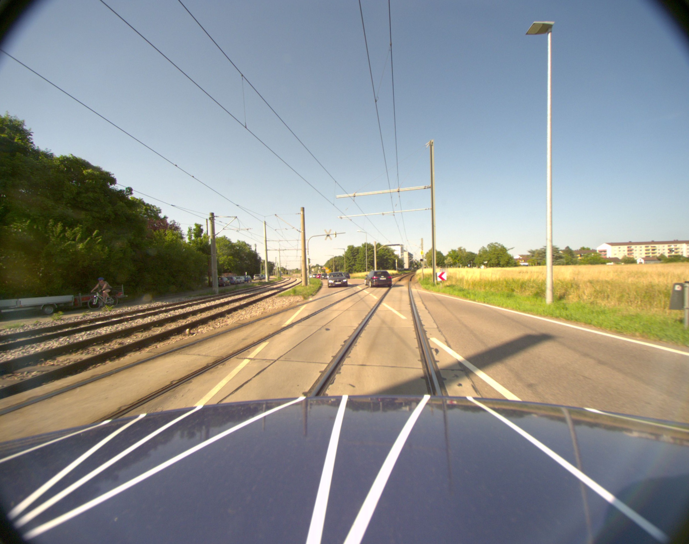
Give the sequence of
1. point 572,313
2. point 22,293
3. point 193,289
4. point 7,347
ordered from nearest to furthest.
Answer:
point 572,313, point 7,347, point 22,293, point 193,289

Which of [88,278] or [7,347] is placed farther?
[88,278]

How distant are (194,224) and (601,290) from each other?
41737 millimetres

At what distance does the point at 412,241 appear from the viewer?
4700 centimetres

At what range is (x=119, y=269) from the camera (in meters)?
18.1

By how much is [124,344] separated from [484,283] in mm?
14887

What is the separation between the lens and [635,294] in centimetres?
644

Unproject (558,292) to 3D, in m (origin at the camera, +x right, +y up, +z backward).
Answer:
(7.64, -0.63, -8.68)

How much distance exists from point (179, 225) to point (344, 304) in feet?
104

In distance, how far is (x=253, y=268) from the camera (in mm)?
78245

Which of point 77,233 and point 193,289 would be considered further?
point 193,289

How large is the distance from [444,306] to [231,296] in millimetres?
17976

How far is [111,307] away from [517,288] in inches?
860

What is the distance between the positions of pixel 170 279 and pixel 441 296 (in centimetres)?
2643

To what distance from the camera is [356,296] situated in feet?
46.8

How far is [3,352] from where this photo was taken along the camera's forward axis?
5.93 meters

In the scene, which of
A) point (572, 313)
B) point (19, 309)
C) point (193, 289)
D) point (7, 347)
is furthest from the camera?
point (193, 289)

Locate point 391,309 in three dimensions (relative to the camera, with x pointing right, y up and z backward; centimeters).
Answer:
(175, -134, -935)

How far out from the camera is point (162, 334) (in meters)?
7.65

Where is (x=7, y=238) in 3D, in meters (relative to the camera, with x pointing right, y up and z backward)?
(-17.98, 1.93, -12.87)

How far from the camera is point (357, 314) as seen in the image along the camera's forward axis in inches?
343

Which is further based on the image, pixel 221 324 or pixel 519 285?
pixel 519 285

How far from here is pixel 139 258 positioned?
2158 cm
